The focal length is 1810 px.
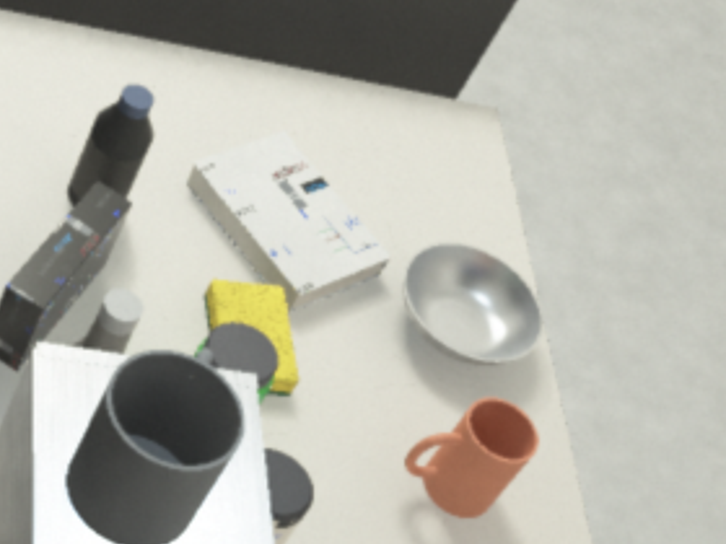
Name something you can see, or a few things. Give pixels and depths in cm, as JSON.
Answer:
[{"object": "bowl", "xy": [470, 304], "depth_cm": 177.4}, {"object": "box", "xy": [55, 275], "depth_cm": 148.1}, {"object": "bottle", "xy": [115, 146], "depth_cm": 159.3}]

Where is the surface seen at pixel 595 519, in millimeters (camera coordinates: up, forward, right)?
(-380, 2876, 350)

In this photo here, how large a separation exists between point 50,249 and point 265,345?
0.196 meters

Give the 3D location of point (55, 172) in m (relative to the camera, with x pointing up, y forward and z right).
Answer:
(0.094, 1.679, -0.285)

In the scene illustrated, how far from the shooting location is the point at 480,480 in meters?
1.566

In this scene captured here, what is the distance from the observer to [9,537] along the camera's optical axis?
119.2cm

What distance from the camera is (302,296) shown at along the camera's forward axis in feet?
5.493

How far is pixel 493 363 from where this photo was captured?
1692 mm

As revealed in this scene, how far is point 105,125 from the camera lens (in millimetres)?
1594

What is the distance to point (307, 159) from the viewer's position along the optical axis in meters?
1.779

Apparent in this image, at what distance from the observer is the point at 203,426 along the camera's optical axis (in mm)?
1163

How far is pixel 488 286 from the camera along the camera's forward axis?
1.780 meters
